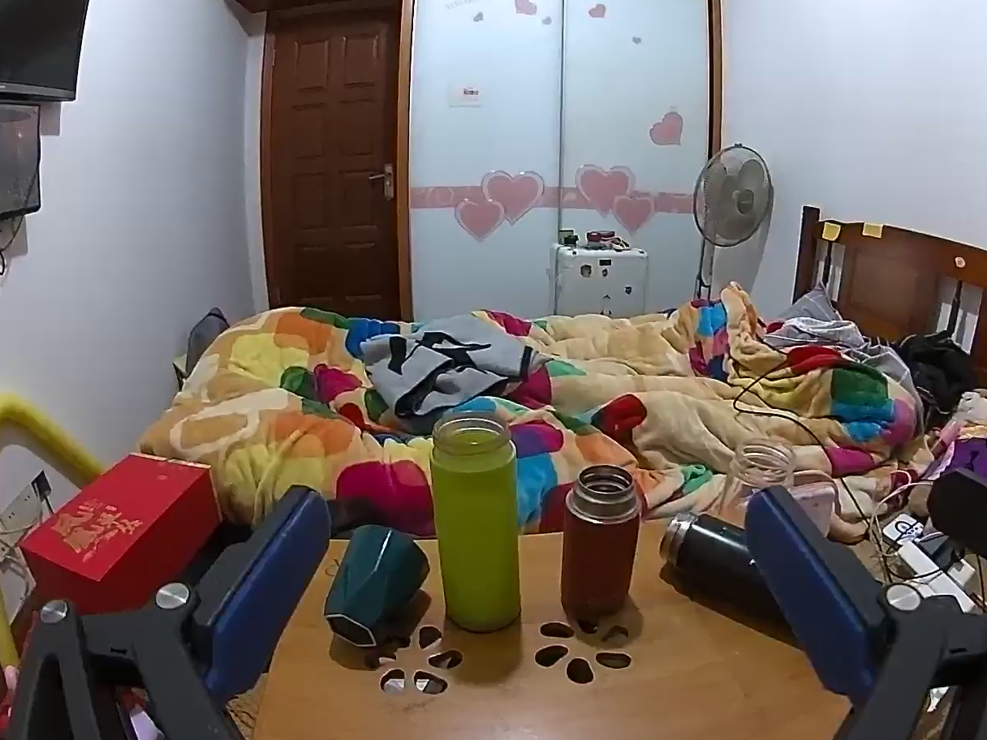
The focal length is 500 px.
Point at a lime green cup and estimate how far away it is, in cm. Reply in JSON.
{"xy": [471, 462], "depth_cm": 32.5}
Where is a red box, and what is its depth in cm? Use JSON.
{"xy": [133, 528], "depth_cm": 39.3}
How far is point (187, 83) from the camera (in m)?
1.608
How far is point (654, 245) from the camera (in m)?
2.434
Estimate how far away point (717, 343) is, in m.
1.122
